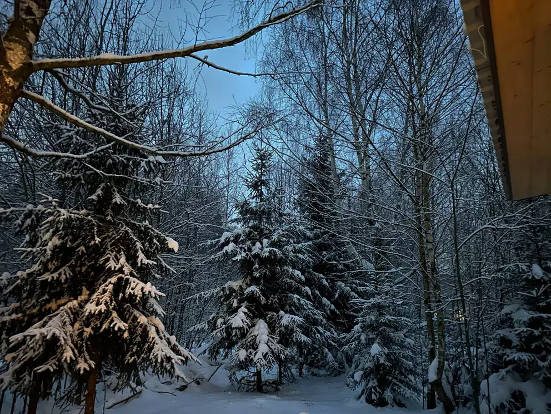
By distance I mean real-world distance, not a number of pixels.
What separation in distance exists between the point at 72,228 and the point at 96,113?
1949mm

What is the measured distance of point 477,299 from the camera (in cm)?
704

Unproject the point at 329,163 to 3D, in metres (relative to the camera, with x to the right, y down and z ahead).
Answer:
(1.66, -1.32, 10.01)

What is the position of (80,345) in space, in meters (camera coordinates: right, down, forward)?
(-2.57, 1.82, 4.29)

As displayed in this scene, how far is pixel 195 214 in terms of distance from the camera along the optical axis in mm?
12021

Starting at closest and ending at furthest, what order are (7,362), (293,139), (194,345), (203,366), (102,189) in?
1. (7,362)
2. (102,189)
3. (293,139)
4. (203,366)
5. (194,345)

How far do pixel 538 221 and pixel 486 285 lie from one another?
3.11 meters

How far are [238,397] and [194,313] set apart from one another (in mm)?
9076

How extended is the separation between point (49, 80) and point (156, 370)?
6222mm

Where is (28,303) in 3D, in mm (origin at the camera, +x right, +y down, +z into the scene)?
(-3398, 1323, 4457)

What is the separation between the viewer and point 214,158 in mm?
13171

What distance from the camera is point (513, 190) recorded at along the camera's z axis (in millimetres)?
3987

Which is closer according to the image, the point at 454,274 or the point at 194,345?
the point at 454,274

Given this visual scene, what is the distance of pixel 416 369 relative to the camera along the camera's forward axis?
8419mm

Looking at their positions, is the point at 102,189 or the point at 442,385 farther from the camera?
the point at 442,385

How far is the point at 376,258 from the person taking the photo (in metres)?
8.59

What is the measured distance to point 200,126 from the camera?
966 cm

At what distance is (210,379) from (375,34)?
9.80 metres

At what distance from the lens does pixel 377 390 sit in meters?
7.49

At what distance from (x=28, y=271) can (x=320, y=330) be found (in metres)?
7.22

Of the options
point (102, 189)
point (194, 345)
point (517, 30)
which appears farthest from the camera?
point (194, 345)

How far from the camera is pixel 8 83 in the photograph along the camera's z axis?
7.03ft

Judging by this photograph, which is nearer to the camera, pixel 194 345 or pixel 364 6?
pixel 364 6
